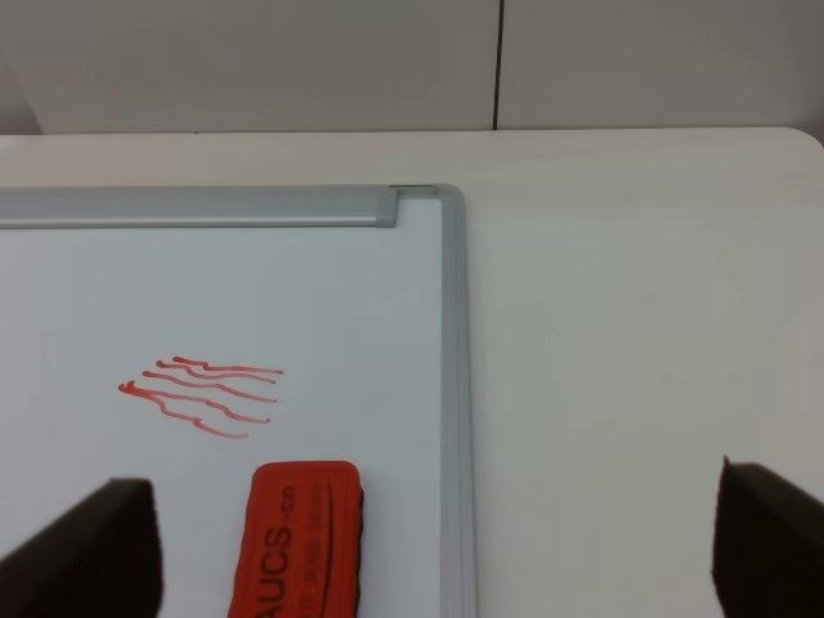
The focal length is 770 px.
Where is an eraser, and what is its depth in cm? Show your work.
Location: (295, 541)
Edges: (242, 539), (359, 539)
Apparent span = 359 − 242 = 117 px
Real span ≈ 5.5 cm
Distance from the camera = focal length × real span ÷ apparent span = 770 × 5.5 ÷ 117 = 36.2 cm
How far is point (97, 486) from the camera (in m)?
0.43
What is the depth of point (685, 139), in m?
0.66
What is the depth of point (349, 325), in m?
0.51
